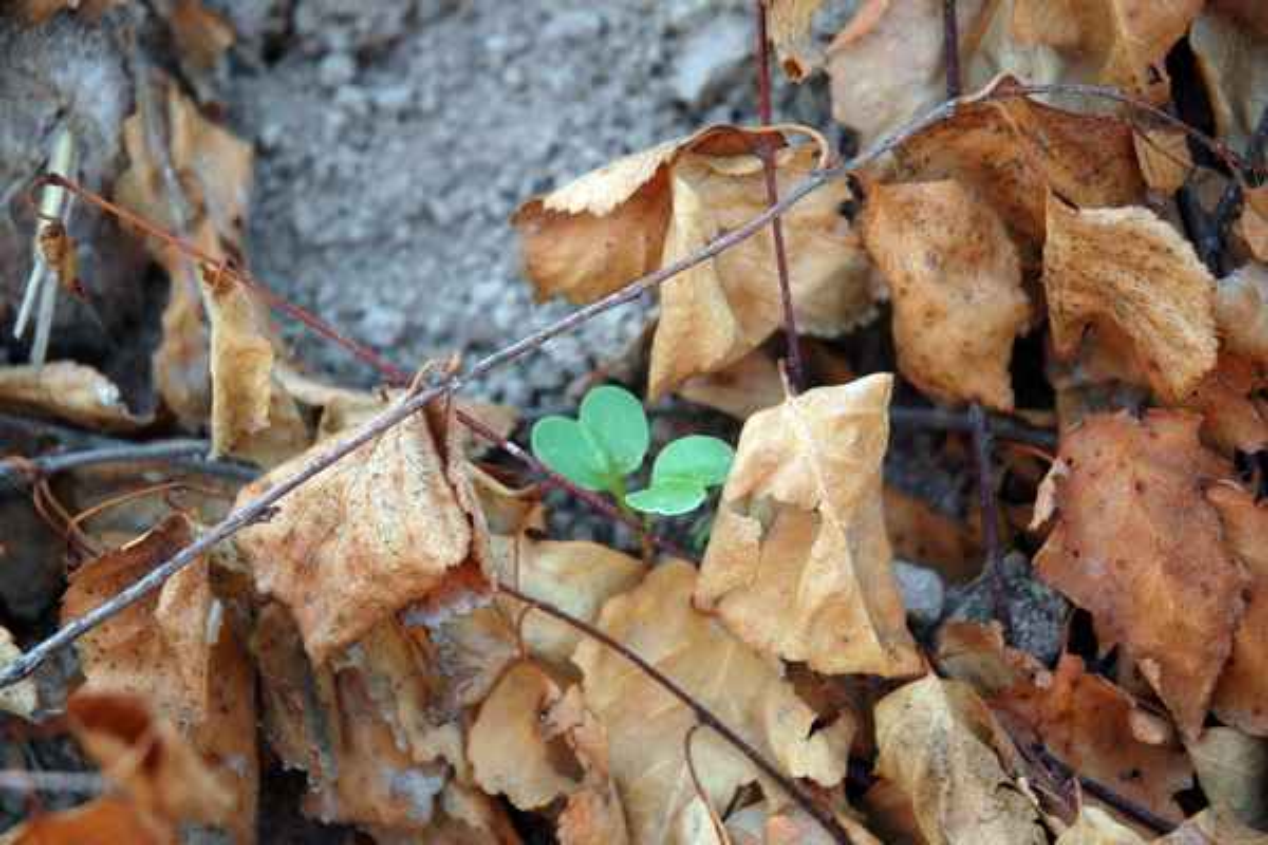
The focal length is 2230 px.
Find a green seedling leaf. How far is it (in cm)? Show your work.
Pixel: (618, 425)
Edge pixels: (599, 387), (635, 470)
Size in the image = sqrt((635 - 599)^2 + (470 - 387)^2) = 90 px
True size ≈ 1.0 cm
Distance = focal length * true size / size in the image = 2230 * 1.0 / 90 = 24.8 cm
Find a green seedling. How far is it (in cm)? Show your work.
Pixel: (624, 453)
Edge pixels: (535, 425), (721, 482)
Size in the image = sqrt((721 - 535)^2 + (482 - 425)^2) = 195 px
True size ≈ 2.3 cm
Distance = focal length * true size / size in the image = 2230 * 2.3 / 195 = 26.3 cm
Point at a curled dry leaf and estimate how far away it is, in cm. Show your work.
Pixel: (692, 216)
Edge pixels: (518, 229), (865, 258)
Size in the image = sqrt((865 - 518)^2 + (258 - 229)^2) = 348 px
True size ≈ 4.1 cm
Distance = focal length * true size / size in the image = 2230 * 4.1 / 348 = 26.3 cm
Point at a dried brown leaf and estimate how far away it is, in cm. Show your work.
Pixel: (812, 537)
Edge pixels: (808, 391), (816, 670)
Size in the image = sqrt((816 - 808)^2 + (670 - 391)^2) = 279 px
True size ≈ 3.1 cm
Distance = focal length * true size / size in the image = 2230 * 3.1 / 279 = 24.8 cm
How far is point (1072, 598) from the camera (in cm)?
25.0
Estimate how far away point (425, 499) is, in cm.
23.7
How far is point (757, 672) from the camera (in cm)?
25.5
